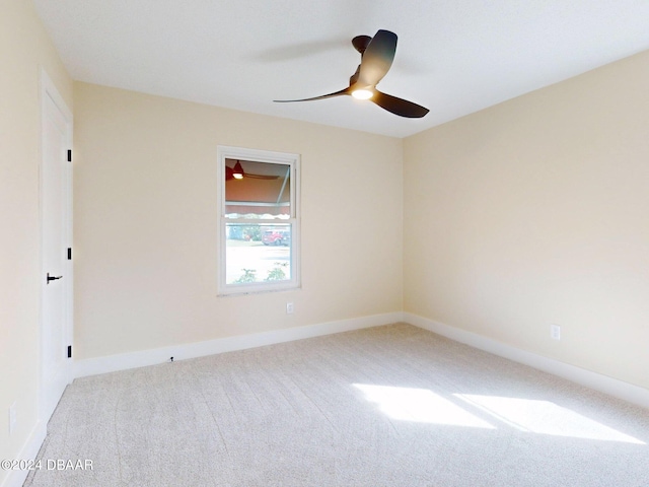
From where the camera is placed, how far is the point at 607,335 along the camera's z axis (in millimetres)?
2623

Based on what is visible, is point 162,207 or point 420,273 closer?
point 162,207

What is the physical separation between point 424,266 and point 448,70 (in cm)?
231

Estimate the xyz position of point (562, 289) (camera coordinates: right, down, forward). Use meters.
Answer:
(1.99, 0.39, 2.90)

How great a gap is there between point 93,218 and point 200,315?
1.26 m

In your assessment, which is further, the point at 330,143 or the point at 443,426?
the point at 330,143

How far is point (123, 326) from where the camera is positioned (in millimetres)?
3066

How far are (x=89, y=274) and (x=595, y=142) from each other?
4.20m

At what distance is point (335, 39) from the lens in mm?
2250

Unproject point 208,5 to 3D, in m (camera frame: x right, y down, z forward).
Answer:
(-0.65, -1.32, 1.93)

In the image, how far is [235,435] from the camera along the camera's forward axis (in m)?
2.08

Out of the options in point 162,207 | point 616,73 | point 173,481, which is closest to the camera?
point 173,481

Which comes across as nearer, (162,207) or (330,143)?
(162,207)

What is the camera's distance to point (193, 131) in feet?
10.9

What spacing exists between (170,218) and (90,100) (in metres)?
1.15

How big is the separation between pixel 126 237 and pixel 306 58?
215 cm

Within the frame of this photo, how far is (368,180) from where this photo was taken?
4.37 metres

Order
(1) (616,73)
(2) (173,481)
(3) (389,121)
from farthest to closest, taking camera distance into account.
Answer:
(3) (389,121) > (1) (616,73) > (2) (173,481)

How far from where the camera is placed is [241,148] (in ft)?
11.8

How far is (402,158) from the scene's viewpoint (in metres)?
4.61

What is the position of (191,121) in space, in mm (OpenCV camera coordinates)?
(-1279, -1172, 3318)

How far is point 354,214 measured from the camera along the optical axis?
14.0ft

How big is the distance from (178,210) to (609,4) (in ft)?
11.2
